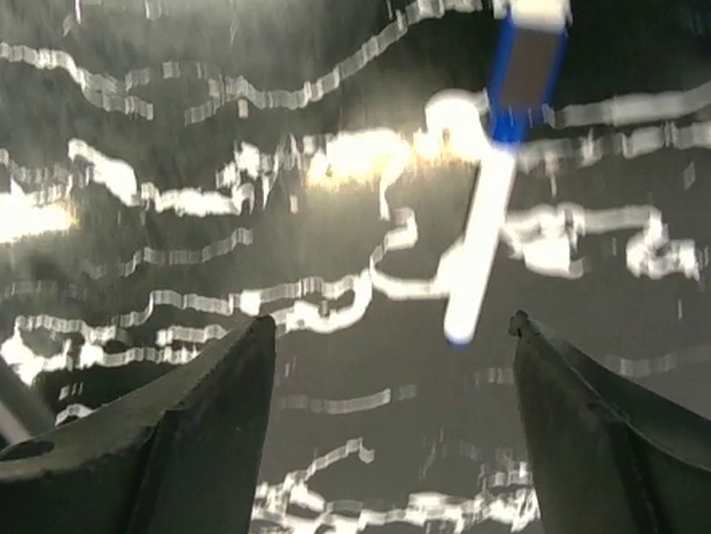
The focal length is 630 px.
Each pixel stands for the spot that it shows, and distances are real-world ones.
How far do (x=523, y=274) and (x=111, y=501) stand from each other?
14.8cm

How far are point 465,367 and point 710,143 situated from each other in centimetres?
10.7

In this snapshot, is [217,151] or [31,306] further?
[31,306]

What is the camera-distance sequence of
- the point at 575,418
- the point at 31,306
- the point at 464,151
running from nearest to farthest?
the point at 575,418, the point at 464,151, the point at 31,306

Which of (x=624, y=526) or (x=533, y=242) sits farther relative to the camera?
(x=533, y=242)

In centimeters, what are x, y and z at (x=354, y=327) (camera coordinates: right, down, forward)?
(0.0, 2.0, 21.5)

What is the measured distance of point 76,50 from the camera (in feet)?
0.546

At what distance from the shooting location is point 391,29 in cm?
15.3

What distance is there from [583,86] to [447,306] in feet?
0.267

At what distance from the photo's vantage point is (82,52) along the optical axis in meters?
0.166

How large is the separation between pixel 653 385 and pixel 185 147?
0.174 meters

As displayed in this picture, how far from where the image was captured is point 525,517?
0.273 m

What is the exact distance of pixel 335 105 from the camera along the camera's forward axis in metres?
0.167

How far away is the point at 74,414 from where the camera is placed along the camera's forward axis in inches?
10.30

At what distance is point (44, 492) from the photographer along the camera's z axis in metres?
0.057

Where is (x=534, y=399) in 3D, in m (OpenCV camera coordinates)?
(0.036, 0.027, 0.125)

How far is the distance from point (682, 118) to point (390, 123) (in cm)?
7.6

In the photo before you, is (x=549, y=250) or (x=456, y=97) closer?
(x=456, y=97)

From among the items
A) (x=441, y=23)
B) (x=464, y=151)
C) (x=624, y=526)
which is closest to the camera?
(x=624, y=526)

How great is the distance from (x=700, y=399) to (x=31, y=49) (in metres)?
0.238

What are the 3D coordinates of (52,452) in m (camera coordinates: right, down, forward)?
(-0.036, 0.022, 0.077)

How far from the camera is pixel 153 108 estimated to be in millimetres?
174

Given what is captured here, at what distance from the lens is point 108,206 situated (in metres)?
0.196
